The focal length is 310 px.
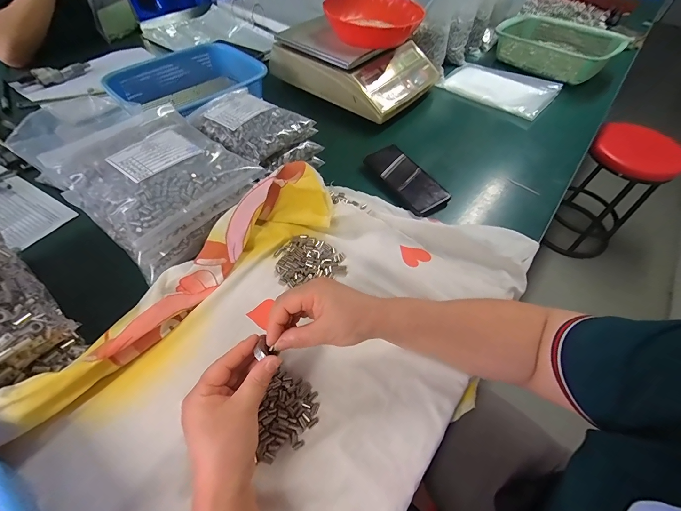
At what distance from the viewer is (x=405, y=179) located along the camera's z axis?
56.8 centimetres

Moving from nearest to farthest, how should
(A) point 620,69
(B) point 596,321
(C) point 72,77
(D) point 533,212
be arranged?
1. (B) point 596,321
2. (D) point 533,212
3. (C) point 72,77
4. (A) point 620,69

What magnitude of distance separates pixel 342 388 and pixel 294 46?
0.67 meters

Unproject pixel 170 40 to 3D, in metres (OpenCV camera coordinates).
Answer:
(-0.465, -0.589, 0.859)

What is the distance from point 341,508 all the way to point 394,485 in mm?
53

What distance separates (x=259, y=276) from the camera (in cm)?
43.4

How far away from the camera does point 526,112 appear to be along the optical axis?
704 mm

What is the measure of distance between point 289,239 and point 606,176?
1.58 metres

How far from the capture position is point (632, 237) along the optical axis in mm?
1391

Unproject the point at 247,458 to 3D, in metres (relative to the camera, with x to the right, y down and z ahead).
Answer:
(-0.076, 0.165, 0.256)

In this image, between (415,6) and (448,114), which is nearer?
(415,6)

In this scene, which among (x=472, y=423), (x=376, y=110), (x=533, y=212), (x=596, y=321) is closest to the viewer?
(x=596, y=321)

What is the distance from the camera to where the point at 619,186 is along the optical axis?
139.4 centimetres

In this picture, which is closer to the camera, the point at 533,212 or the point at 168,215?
the point at 168,215

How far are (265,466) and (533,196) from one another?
0.58 metres

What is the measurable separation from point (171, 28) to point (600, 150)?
1.45 meters

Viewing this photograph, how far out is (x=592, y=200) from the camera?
60.67 inches

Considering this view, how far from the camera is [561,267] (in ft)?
4.80

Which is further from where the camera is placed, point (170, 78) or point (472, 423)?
point (170, 78)

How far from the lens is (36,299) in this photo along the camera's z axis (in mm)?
307

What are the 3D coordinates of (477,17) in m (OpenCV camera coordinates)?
(0.376, -0.652, 0.861)

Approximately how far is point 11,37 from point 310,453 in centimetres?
105.6

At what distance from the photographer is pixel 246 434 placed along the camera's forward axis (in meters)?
0.26
